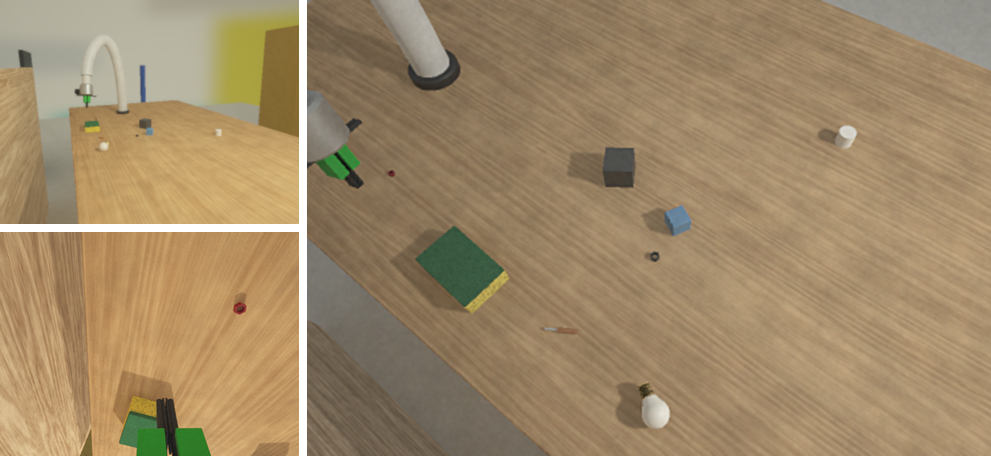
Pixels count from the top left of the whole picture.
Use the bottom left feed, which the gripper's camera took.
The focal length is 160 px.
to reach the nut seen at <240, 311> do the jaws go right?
yes
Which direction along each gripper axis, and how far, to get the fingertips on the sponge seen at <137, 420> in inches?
left 1.1 inches, down 4.2 inches, forward 3.2 inches
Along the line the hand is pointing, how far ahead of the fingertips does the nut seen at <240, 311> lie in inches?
2.5 inches
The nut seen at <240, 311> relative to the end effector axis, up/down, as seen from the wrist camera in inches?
up 2.3 inches
